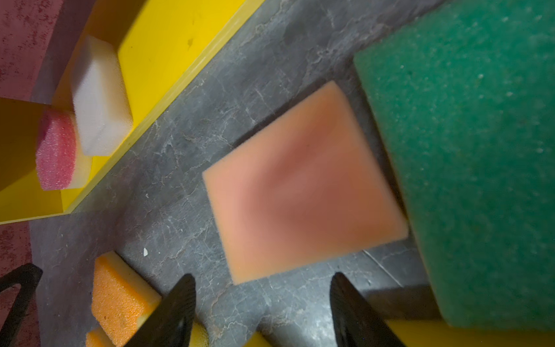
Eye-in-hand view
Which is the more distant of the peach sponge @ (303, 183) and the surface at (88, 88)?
the surface at (88, 88)

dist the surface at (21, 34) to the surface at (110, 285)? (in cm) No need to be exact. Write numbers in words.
fifty-five centimetres

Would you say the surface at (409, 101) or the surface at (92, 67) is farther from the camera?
the surface at (92, 67)

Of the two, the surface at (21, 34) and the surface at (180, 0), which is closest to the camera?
the surface at (180, 0)

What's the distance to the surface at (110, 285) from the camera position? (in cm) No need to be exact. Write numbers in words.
twenty-four centimetres

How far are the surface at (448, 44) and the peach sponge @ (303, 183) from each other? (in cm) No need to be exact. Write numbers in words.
eight centimetres

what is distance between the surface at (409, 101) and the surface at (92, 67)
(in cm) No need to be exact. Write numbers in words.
twenty-nine centimetres

